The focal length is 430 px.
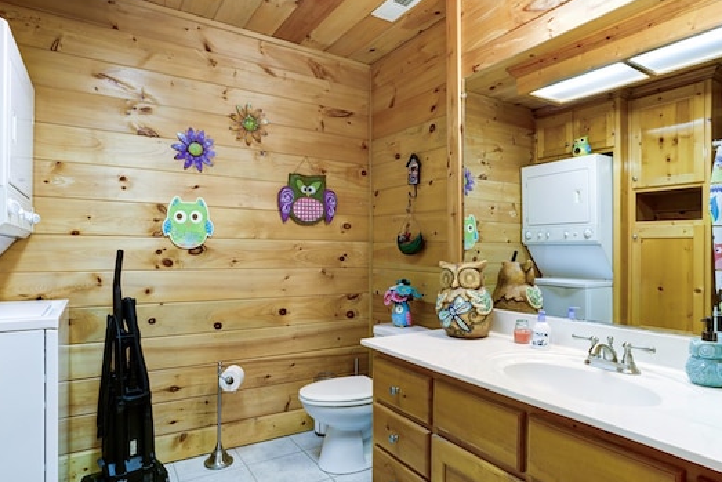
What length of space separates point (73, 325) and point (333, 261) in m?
1.47

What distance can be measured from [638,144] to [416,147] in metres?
1.32

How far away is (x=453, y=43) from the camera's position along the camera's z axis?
215 centimetres

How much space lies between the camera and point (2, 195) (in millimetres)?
1381

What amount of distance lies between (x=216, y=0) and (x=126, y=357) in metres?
1.85

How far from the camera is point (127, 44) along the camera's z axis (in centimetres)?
227

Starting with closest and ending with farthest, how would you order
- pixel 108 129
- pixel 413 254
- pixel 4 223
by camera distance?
pixel 4 223 → pixel 108 129 → pixel 413 254

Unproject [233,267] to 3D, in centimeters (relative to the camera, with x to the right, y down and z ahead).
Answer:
(-75, 16, 252)

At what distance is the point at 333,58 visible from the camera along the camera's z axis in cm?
289

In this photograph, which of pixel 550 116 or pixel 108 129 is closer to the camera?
pixel 550 116

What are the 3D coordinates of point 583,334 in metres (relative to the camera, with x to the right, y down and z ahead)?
(0.85, 0.36, 1.62)

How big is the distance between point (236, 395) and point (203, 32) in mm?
2100

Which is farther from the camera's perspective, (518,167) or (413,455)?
(518,167)

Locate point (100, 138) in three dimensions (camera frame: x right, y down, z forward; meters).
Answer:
(-1.32, -0.51, 2.19)

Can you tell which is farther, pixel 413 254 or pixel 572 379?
pixel 413 254

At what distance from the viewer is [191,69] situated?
244cm

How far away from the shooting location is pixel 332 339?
112 inches

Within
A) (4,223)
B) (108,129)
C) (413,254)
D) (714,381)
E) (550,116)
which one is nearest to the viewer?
(714,381)

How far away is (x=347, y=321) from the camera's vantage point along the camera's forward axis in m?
2.90

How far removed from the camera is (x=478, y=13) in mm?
2035

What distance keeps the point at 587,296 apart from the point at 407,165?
53.5 inches

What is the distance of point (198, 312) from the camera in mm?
2409

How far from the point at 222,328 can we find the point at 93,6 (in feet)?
5.85
